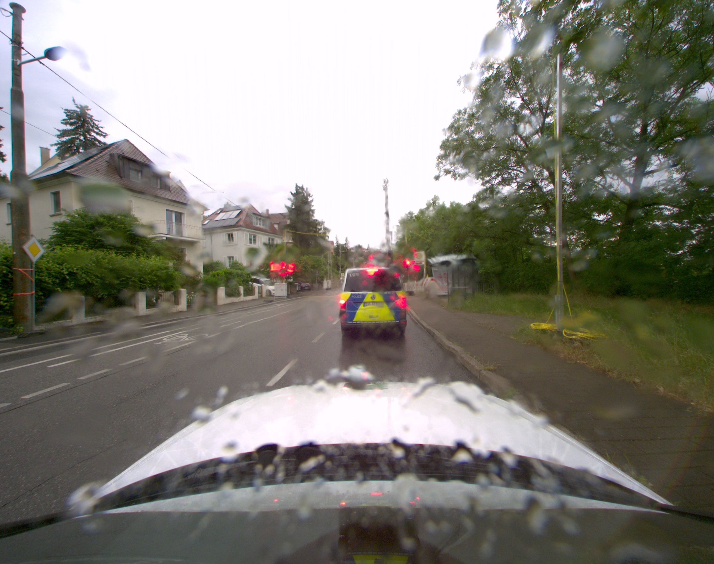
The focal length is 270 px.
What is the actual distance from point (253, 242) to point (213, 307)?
22.5 meters

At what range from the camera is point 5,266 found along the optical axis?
760 cm

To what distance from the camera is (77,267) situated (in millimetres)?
9310

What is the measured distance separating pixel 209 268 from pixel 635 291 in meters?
36.3

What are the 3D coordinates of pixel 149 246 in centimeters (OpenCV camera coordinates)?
(-1185, -190, 1492)

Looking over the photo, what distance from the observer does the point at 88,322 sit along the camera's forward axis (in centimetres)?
966

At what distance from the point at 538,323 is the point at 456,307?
22.8 ft

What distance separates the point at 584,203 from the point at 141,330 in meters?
18.3

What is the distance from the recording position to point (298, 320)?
10.9 metres

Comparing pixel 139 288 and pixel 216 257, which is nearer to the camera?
pixel 139 288

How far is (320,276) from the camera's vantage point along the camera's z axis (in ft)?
145

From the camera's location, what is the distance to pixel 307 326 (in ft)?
30.5

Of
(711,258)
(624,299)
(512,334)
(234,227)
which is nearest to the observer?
(512,334)

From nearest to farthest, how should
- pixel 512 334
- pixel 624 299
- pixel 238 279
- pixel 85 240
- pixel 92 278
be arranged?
pixel 512 334 → pixel 92 278 → pixel 624 299 → pixel 85 240 → pixel 238 279

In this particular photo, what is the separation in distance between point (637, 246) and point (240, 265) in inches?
1279

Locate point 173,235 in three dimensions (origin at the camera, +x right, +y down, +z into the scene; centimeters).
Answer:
(-1490, -352, 2106)

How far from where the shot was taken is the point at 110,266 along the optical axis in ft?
34.1

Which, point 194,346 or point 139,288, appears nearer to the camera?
point 194,346

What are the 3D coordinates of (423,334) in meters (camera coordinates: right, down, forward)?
(1.73, 1.49, 7.48)

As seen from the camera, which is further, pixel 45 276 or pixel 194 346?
pixel 45 276

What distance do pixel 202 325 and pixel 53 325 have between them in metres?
4.42

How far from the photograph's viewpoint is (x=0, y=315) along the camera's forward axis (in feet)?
25.2

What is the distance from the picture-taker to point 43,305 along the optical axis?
8.79 metres
